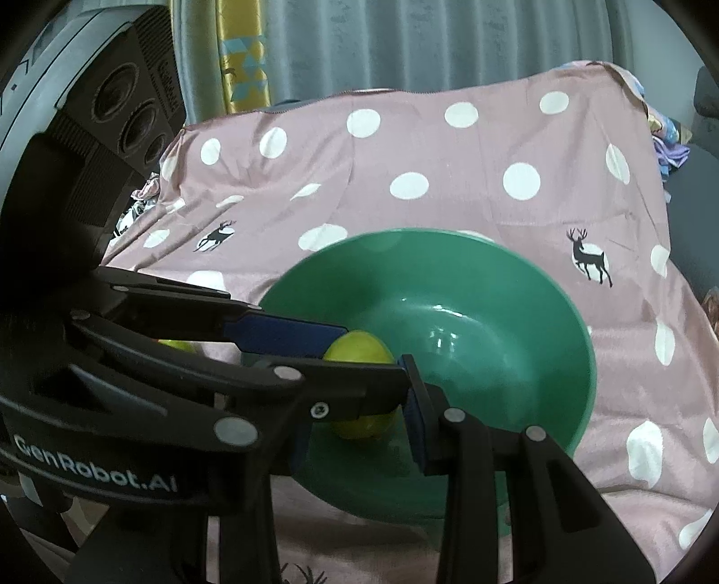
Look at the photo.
<question>Is it more than 7 cm from the camera to the yellow-green fruit at column 360, row 348?</question>
<answer>Yes</answer>
<question>How far back from the lens is the point at column 478, row 71? Answer in a sentence.</question>
<answer>The point at column 478, row 71 is at a depth of 65.9 cm.</answer>
<question>Hey, which is nearer the camera, the point at column 414, row 344 or the point at column 553, row 412? Answer in a sentence.</question>
<answer>Between the point at column 414, row 344 and the point at column 553, row 412, the one closer to the camera is the point at column 553, row 412.</answer>
<question>How do the point at column 384, row 459 and the point at column 407, row 121 compare, which is closer to the camera? Answer in a sentence.</question>
<answer>Looking at the point at column 384, row 459 and the point at column 407, row 121, what sits nearer the lens is the point at column 384, row 459.</answer>
<question>The point at column 499, row 271 or the point at column 369, row 160: which one is farther away from the camera? Answer in a sentence.</question>
<answer>Seen from the camera, of the point at column 499, row 271 and the point at column 369, row 160 the further one is the point at column 369, row 160.</answer>
